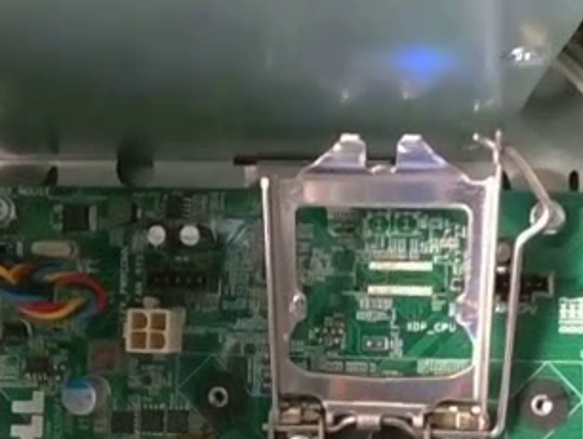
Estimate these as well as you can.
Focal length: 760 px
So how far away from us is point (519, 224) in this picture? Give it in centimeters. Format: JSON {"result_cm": 17.2}
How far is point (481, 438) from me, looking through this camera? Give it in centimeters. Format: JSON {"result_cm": 16.4}
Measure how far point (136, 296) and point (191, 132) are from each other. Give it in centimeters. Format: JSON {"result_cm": 4.2}
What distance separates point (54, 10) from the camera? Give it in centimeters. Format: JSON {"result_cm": 10.2}
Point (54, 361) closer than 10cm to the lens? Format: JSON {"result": false}
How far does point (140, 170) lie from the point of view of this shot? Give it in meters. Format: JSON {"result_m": 0.194}
